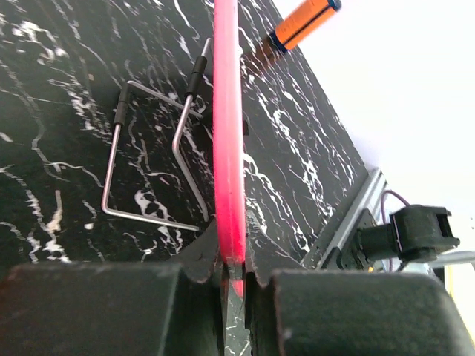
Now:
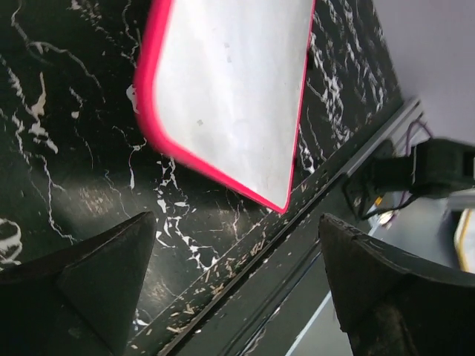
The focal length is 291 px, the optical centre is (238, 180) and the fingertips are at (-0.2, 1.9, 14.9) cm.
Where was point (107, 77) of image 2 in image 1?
[118, 186]
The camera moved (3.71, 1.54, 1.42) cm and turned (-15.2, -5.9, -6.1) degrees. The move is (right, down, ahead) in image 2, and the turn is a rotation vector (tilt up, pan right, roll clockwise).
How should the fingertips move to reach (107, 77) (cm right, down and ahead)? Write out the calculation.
Same point in image 1: (118, 186)
Lens distortion: small
Corrected for the turn = (118, 186) rotated by (15.2, 5.9, 6.1) degrees = (152, 97)
Shift in x = 152 − 107 = 45 px
Pixels from centre = 152 − 238 = -86 px
Depth = (focal length × move right − pixels from centre × move ahead) / shift = (291 × 3.71 − (-86) × 1.42) / 45 = (1079.61 − (-122.12)) / 45 = 1201.73 / 45 = 26.7 cm
Right of the camera ≈ -12.1 cm
Down from the camera ≈ -9.6 cm
Offset = (right, down, depth) − fingertips = (-12.1, -9.6, 26.7) − (-0.2, 1.9, 14.9) = (-11.9, -11.5, 11.8) cm
Between the fingers? no
